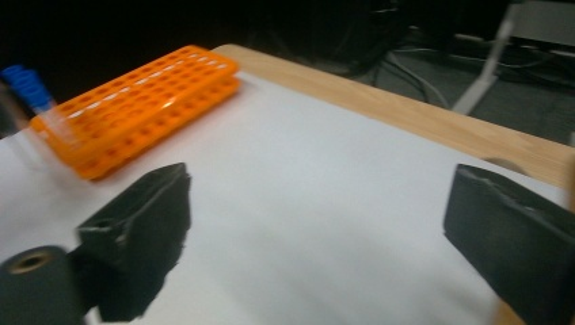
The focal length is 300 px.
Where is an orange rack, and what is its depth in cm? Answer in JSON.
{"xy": [126, 114], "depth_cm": 34.5}
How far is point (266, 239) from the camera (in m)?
0.26
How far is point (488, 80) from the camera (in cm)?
144.7
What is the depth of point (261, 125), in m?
0.38
